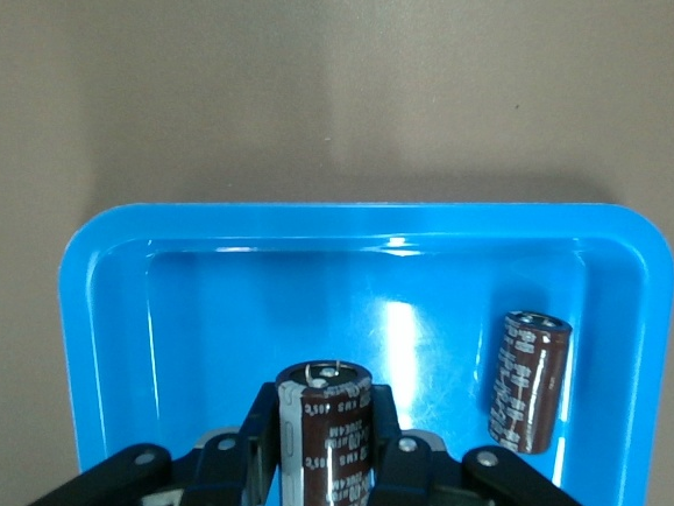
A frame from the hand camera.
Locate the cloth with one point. I can't spot any cloth.
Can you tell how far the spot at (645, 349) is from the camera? Judging by eye, the spot at (645, 349) is 195 mm from the camera.
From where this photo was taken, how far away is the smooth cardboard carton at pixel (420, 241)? This image doesn't seem to have a smooth cardboard carton in it.
